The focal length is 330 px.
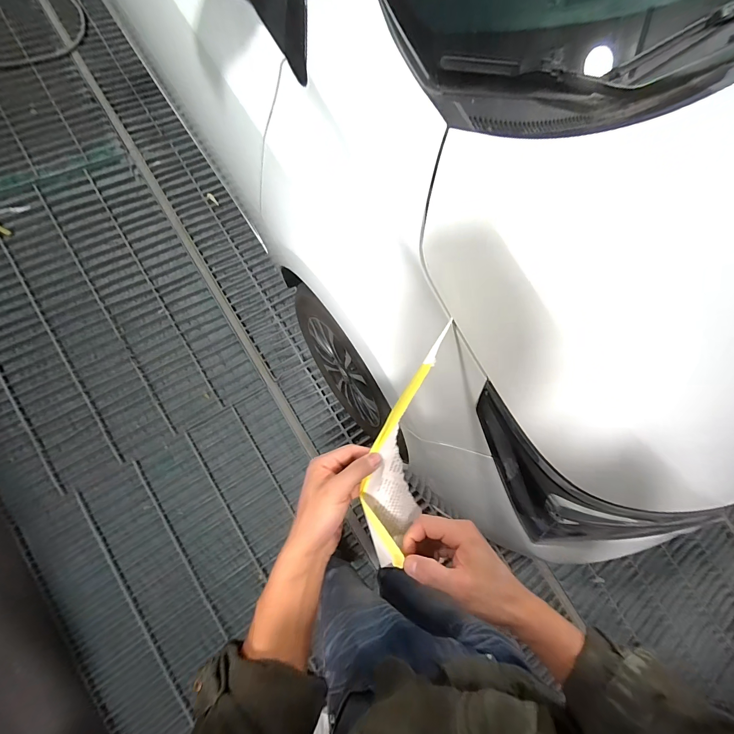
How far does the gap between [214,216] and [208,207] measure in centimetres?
3.9

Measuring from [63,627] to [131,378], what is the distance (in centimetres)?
77.8

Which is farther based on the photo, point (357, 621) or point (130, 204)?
point (130, 204)

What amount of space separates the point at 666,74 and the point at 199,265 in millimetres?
1436

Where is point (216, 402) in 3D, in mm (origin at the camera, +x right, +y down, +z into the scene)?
(-583, 139, 1261)

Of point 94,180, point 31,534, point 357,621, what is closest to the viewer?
point 357,621

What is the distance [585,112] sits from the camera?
591 millimetres

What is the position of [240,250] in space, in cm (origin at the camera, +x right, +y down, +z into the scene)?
(-53.1, -48.8, 136.3)

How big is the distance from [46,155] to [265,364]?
3.679 ft

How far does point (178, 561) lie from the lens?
1.097 metres

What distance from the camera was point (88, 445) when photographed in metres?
1.097

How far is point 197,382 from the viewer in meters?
1.265

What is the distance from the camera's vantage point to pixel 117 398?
116.6 centimetres

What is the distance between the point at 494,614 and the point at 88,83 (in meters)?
2.075

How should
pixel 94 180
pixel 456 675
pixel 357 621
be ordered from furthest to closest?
pixel 94 180 → pixel 357 621 → pixel 456 675

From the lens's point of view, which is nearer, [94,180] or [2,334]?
[2,334]

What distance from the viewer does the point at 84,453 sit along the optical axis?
1078mm

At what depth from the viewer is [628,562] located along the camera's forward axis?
133.3 centimetres

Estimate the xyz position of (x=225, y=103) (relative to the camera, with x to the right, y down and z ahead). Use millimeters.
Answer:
(-277, -516, 638)

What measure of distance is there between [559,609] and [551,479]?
1.073 meters

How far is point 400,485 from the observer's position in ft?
1.157

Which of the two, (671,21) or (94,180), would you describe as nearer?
(671,21)

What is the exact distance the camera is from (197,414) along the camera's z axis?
48.89 inches
